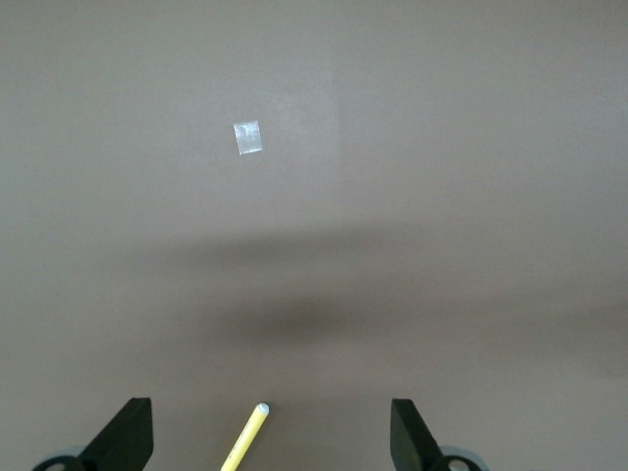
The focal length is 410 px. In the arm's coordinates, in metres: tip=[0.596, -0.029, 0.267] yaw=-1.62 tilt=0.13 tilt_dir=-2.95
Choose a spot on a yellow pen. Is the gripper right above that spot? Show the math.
Yellow pen: at (260, 412)
Where the gripper would land: (279, 258)
Offset right in the picture ≈ -0.026 m
Offset up in the picture ≈ -0.175 m
Picture right, in the arm's axes = (cos(yaw), sin(yaw)) = (cos(-1.62), sin(-1.62)) = (-0.049, -0.999)
Picture up, in the arm's axes = (-sin(yaw), cos(yaw)) = (0.999, -0.049)
Move = offset right × picture right + offset up × picture up = -0.026 × (-0.049, -0.999) + (-0.175) × (0.999, -0.049) = (-0.174, 0.035) m
New position = tip + move = (0.596, -0.029) + (-0.174, 0.035) = (0.422, 0.006) m
Length of the move = √((-0.174)² + 0.035²) = 0.177 m
Lined up (within 0.02 m)? 0.177 ≥ 0.02, so no
